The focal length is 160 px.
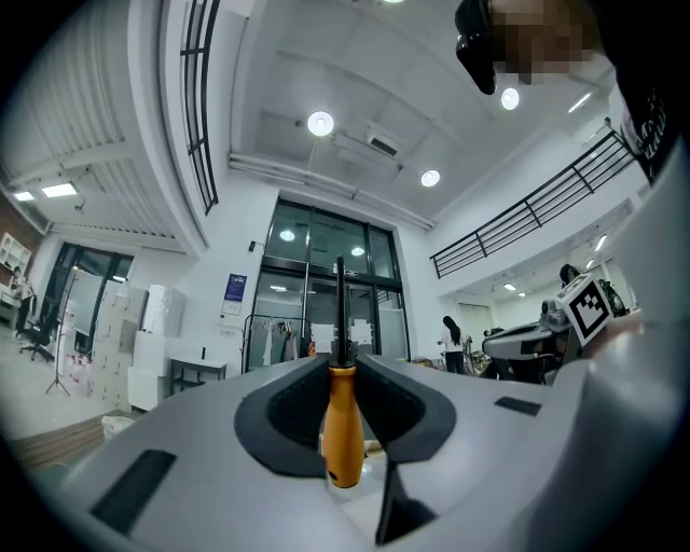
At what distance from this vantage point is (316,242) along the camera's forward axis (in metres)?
3.73

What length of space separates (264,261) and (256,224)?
0.75 m

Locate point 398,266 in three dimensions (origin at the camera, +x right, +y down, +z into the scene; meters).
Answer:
(1.634, -0.283, 4.417)

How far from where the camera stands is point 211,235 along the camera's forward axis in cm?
241.8

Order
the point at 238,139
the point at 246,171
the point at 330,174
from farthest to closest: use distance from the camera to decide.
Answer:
1. the point at 330,174
2. the point at 246,171
3. the point at 238,139

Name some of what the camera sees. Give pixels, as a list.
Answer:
- orange-handled screwdriver (343, 431)

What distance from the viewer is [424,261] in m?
4.57

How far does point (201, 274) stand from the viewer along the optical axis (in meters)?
2.14

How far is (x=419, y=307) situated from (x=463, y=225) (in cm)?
271.5

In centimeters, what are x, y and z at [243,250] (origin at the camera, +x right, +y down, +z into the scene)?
(-171.1, -46.2, 259.2)

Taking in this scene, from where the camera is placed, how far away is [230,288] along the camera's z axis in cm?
228.6

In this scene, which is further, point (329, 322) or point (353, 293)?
point (353, 293)

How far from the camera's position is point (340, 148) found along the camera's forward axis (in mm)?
3483

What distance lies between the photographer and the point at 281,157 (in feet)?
12.33

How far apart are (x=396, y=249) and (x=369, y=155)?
2.64 meters

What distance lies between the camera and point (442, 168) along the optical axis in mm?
3704

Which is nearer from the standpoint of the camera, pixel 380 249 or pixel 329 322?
pixel 329 322

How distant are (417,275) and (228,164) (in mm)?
5520
